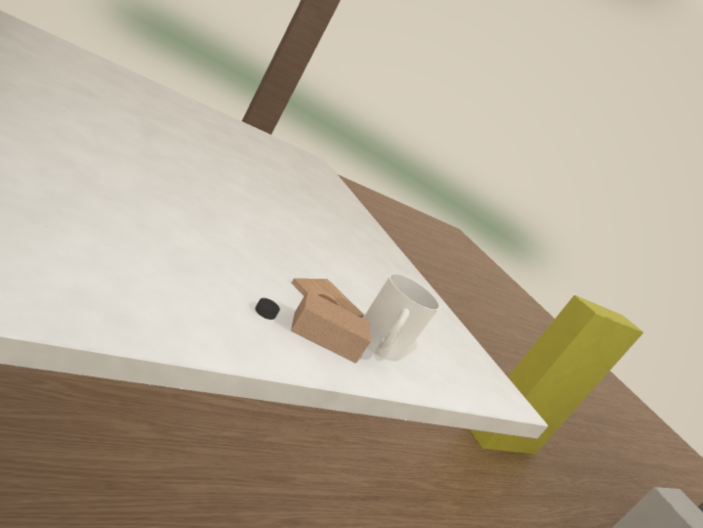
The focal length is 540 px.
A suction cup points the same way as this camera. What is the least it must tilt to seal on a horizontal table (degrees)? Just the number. 71
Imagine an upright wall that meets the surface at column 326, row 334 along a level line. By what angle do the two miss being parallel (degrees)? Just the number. 0
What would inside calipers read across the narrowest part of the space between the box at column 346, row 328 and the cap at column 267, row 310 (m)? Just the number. 0.02
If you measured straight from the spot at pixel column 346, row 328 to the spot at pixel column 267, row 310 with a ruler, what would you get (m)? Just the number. 0.10
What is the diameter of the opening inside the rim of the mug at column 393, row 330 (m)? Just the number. 0.08
